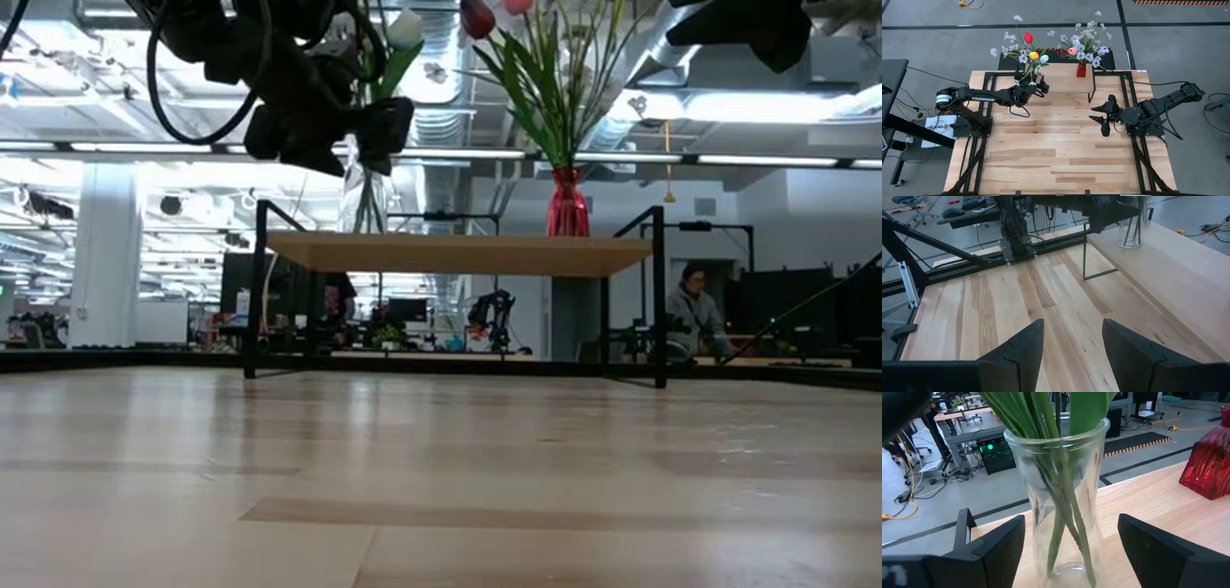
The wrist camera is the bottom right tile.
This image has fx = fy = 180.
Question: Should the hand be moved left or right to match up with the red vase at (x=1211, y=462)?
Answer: Pretty sure it's right.

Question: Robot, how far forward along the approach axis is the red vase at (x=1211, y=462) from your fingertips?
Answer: About 0.135 meters.

